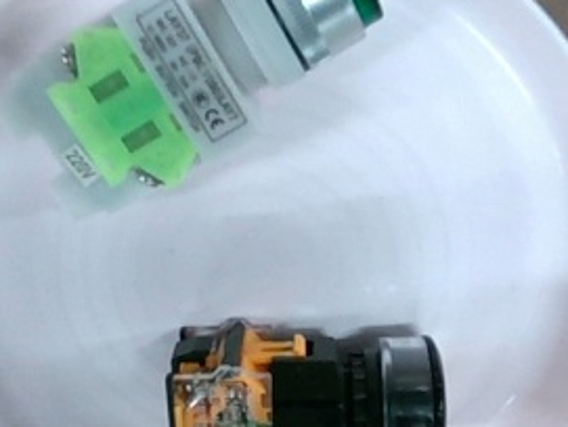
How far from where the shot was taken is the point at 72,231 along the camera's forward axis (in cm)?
20.5

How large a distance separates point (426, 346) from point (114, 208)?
84 millimetres

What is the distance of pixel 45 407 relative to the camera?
8.57 inches

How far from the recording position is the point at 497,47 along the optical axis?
19.1cm

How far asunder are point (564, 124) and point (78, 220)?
4.76 inches

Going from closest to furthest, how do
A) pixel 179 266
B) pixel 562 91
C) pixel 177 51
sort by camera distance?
pixel 177 51 < pixel 562 91 < pixel 179 266

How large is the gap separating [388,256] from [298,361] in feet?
0.125

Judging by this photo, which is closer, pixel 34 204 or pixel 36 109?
pixel 36 109

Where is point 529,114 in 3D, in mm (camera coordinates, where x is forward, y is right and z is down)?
(197, 60, -24)

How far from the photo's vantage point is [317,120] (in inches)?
7.88

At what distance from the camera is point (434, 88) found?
0.197m

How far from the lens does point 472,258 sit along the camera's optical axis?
0.211 m

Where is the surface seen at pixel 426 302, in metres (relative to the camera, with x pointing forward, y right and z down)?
(0.214, 0.038, 0.024)

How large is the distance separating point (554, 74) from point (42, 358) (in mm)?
147

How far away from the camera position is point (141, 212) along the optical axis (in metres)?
0.205

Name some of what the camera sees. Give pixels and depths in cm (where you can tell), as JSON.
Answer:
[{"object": "orange switch", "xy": [284, 409], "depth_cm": 19.1}, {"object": "pale round plate", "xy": [554, 139], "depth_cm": 19.7}, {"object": "clear-and-green switch", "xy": [200, 65]}]

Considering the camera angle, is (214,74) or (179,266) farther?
(179,266)

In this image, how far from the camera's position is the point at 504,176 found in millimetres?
204
